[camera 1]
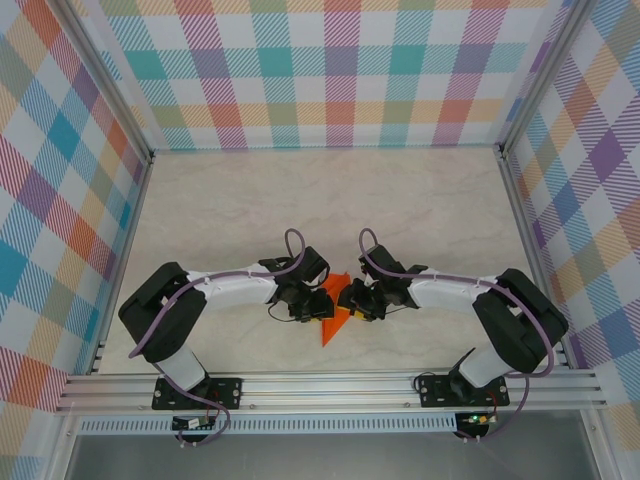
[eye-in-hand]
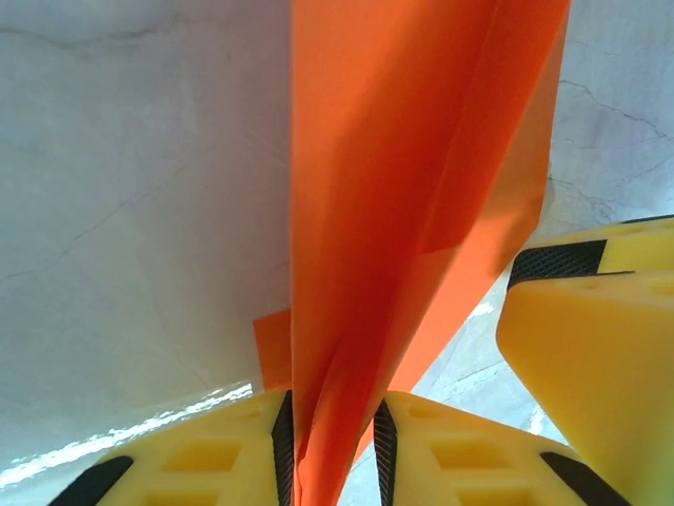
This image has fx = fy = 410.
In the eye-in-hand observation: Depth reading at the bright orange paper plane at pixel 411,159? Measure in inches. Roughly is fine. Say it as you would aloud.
three inches
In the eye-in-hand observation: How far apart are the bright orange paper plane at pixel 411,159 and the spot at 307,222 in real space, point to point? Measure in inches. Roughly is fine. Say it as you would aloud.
one inch
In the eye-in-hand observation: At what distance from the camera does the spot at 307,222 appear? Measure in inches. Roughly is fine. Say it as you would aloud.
three inches
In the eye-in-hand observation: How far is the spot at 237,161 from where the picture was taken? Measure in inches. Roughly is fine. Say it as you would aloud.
three inches
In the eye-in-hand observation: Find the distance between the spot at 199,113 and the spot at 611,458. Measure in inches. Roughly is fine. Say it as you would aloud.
three inches
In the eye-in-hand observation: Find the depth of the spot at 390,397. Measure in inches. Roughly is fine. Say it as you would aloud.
three inches
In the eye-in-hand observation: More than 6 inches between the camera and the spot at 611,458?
no
